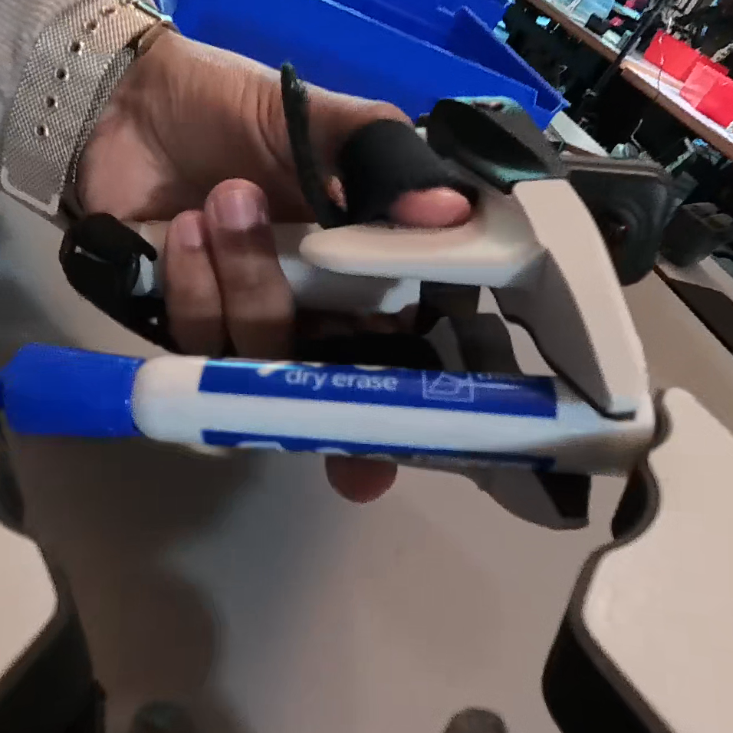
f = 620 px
In this picture, how far from the camera is pixel (x=312, y=366)? Answer in a sentence. Pixel (x=312, y=366) sits 11.8 cm from the camera.
How much distance separates the camera from pixel (x=643, y=258)? Answer in a sentence. Measured from the camera, pixel (x=643, y=258) is 23.7 cm away.
depth of pixel (x=360, y=214)
Answer in a sentence. The camera is separated from pixel (x=360, y=214) by 14.9 cm.
How much distance lies between pixel (x=173, y=258) and pixel (x=643, y=258), point to point? Answer in a sentence. The actual distance between pixel (x=173, y=258) and pixel (x=643, y=258) is close to 17.0 cm.
Guess how far pixel (x=343, y=31) is from the lens. Answer in a sentence. The estimated depth of pixel (x=343, y=31) from the camera is 39.0 cm.
From the camera's viewpoint, is pixel (x=562, y=9) closer in than pixel (x=688, y=685)? (yes/no) No.
What's the depth to pixel (x=173, y=258)? Answer in a sentence. The z-distance from the camera to pixel (x=173, y=258) is 16.6 cm.
Find the distance between pixel (x=360, y=214) and pixel (x=343, y=31). Answer in a sentence. The distance from pixel (x=360, y=214) to pixel (x=343, y=31) is 29.5 cm.
